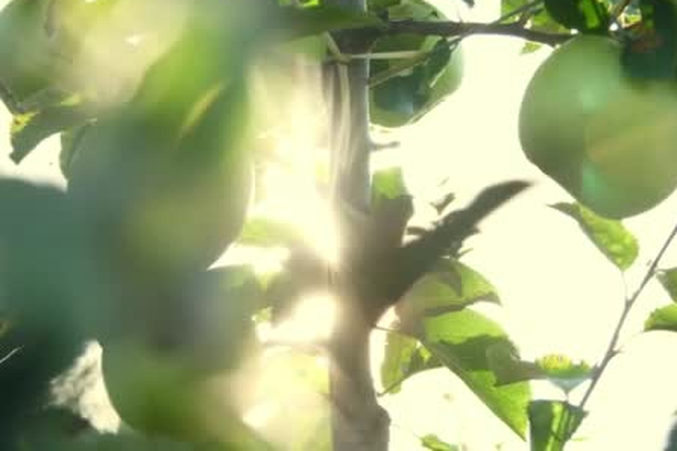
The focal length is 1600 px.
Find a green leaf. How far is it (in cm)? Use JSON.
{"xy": [472, 362], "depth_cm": 66.1}
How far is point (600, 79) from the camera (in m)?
0.630
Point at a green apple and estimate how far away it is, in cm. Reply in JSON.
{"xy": [607, 128], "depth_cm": 64.7}
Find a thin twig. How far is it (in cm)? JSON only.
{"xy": [638, 292], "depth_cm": 73.2}
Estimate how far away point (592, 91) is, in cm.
63.3
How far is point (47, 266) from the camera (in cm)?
30.6
